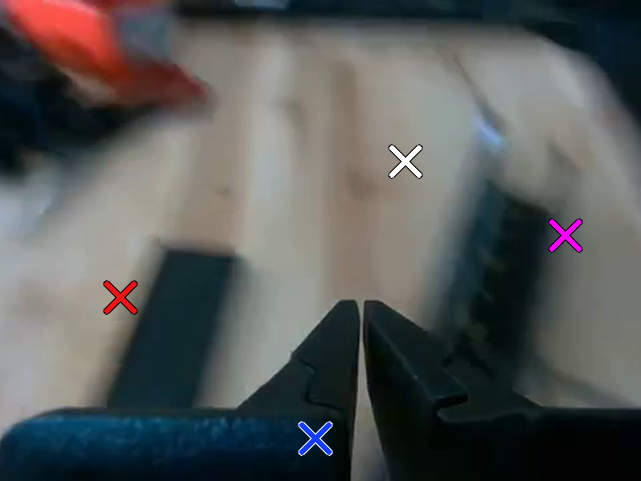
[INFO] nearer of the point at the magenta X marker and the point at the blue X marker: The point at the blue X marker.
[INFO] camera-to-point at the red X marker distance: 25.1 cm.
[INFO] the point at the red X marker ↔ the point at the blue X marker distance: 24.6 cm.
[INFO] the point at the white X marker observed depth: 32.4 cm.
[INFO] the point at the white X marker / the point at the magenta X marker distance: 12.0 cm.
